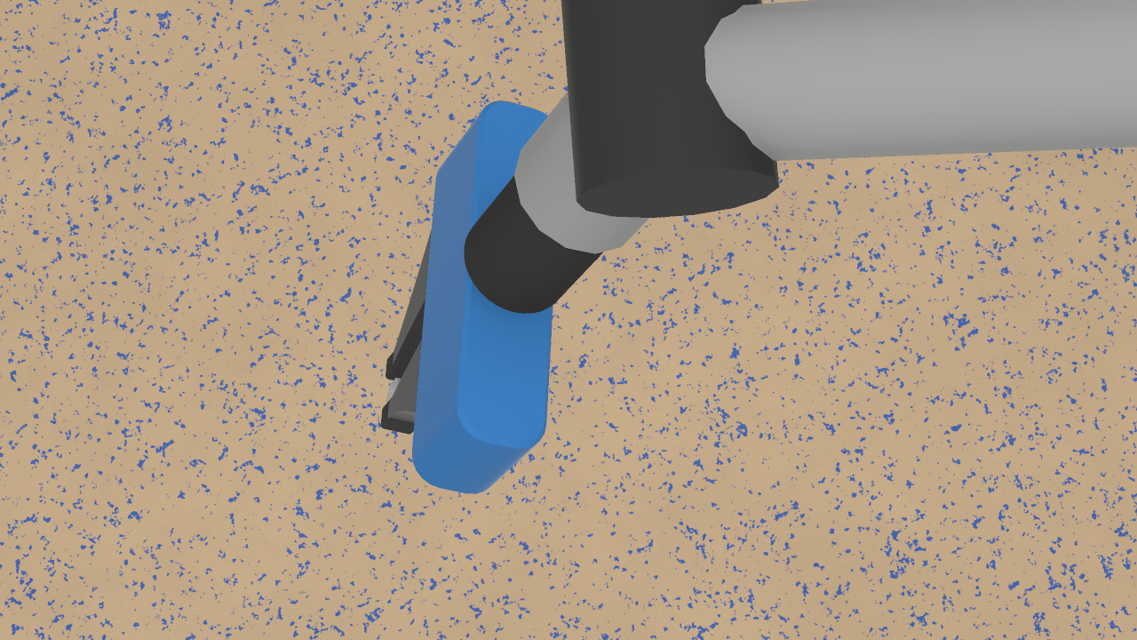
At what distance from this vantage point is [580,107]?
63.9 centimetres

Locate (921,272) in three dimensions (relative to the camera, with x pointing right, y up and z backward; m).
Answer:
(0.173, 0.023, -1.002)

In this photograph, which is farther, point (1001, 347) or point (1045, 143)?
point (1001, 347)

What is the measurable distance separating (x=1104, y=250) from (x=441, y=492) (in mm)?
346

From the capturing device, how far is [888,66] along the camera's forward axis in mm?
601

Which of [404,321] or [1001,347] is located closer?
[404,321]

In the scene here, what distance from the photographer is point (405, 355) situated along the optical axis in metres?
0.847

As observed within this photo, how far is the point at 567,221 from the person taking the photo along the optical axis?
68.7 cm

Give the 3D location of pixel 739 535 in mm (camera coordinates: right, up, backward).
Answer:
(82, -103, -981)

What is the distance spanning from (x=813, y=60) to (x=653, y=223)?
0.399 m

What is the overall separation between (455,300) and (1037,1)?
26.0cm

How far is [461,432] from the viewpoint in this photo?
0.729 m

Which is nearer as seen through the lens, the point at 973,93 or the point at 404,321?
the point at 973,93

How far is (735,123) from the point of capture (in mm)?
624

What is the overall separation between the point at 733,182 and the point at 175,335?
1.439 ft

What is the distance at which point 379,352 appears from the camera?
39.26 inches

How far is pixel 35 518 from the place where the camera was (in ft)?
3.229

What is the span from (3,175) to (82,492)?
0.164 meters

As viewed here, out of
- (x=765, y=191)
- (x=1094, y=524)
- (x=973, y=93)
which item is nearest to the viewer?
(x=973, y=93)

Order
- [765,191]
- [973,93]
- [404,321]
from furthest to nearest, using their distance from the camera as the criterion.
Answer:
1. [404,321]
2. [765,191]
3. [973,93]

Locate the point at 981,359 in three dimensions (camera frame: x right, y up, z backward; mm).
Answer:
(201, -19, -995)

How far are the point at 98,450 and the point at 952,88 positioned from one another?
0.537m

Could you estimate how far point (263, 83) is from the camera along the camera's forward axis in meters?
1.021
